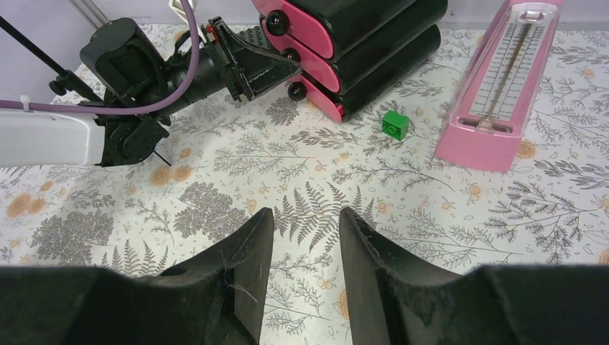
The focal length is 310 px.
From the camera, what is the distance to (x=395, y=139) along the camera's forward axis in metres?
0.450

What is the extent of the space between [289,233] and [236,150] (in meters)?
0.172

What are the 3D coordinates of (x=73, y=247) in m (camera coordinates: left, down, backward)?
(0.367, 0.112, -0.482)

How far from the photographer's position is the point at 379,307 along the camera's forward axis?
6.6 cm

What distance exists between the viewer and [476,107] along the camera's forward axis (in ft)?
1.140

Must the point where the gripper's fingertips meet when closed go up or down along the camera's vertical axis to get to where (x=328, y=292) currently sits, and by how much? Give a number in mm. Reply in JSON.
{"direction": "down", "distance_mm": 122}

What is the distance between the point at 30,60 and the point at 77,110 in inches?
20.29

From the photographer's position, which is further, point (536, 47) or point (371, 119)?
point (371, 119)

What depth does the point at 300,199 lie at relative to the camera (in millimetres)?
438

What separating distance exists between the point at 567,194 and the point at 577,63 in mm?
216

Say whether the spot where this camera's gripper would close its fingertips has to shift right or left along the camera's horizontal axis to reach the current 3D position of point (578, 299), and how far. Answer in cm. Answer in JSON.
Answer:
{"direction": "right", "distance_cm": 2.8}

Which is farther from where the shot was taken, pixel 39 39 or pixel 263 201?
pixel 39 39

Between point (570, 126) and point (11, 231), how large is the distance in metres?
0.874

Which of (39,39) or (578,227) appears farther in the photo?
(39,39)

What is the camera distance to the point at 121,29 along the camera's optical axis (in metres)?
0.327

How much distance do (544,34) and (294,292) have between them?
36.2cm

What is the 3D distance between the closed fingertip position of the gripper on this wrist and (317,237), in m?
0.266

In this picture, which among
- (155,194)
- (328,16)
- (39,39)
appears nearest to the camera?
(328,16)

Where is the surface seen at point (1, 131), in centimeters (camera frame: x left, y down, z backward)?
(27.6, -4.0, -27.7)

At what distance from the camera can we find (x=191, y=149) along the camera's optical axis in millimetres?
524

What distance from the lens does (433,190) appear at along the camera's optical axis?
1.325 ft

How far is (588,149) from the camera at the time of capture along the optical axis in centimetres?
38.5

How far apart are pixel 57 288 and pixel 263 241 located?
8.6 cm

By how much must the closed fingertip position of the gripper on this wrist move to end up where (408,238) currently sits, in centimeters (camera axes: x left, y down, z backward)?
(-12.6, 5.9, -23.3)

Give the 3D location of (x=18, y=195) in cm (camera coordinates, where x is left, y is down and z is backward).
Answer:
(52.8, 3.6, -56.1)

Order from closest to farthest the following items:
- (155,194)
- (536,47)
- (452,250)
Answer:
(536,47) → (452,250) → (155,194)

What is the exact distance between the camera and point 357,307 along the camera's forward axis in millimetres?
97
